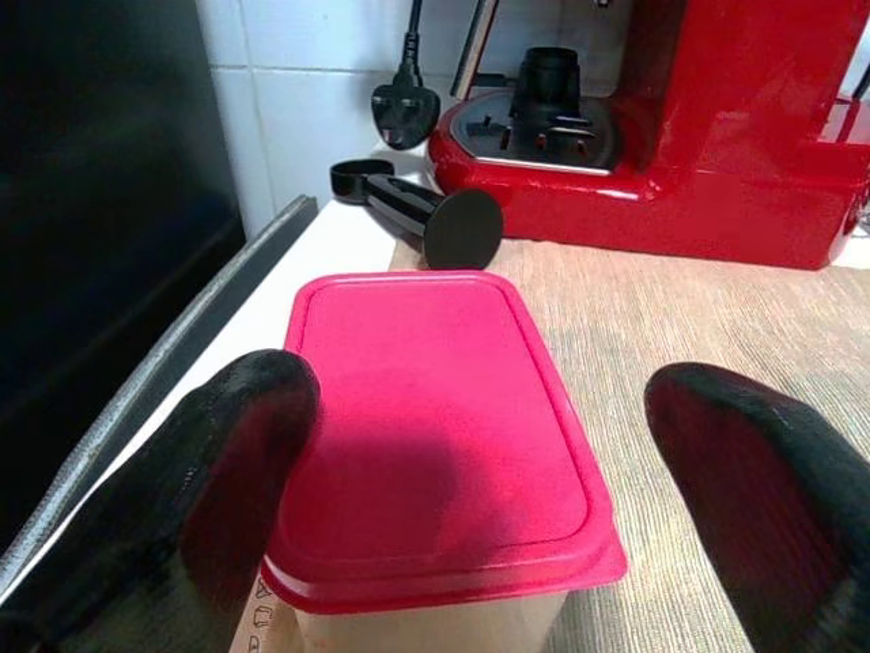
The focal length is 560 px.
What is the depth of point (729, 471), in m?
0.078
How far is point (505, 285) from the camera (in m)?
0.160
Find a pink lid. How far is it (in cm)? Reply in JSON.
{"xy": [437, 408], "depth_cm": 12.0}
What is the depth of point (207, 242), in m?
0.493
